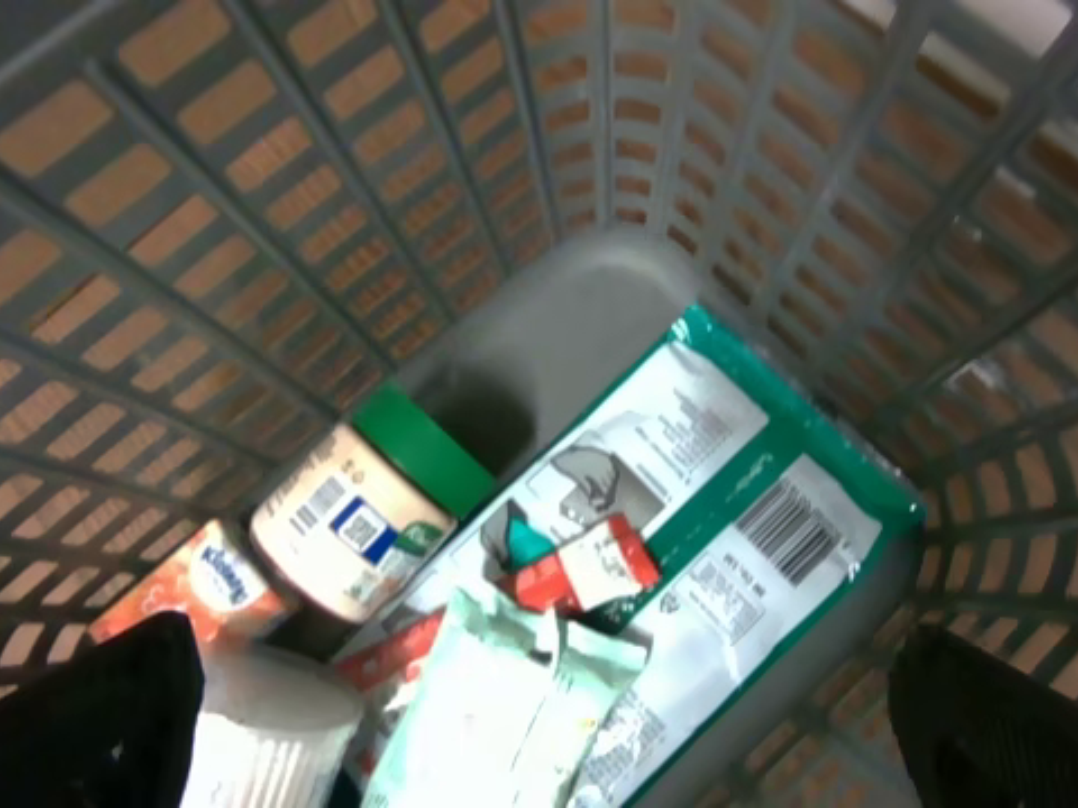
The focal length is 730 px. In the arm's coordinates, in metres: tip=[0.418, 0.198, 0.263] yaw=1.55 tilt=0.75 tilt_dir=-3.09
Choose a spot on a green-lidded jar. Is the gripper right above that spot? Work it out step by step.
Green-lidded jar: at (353, 524)
Going straight down, the gripper lands at: (586, 634)
Error right in the picture: about -0.089 m
Error up in the picture: about 0.040 m
Picture right, in the arm's axes = (cos(yaw), sin(yaw)) = (cos(1.55), sin(1.55)) = (0.021, 1.000)
Picture up, in the arm's axes = (-sin(yaw), cos(yaw)) = (-1.000, 0.021)
Move = error right * picture right + error up * picture up = -0.089 * (0.021, 1.000) + 0.040 * (-1.000, 0.021) = (-0.042, -0.088) m
Target = tip + move = (0.418, 0.198) + (-0.042, -0.088) = (0.376, 0.110) m
Distance to move = sqrt((-0.042)^2 + (-0.088)^2) = 0.098 m
Lined up (within 0.02 m)? 0.098 >= 0.02, so no
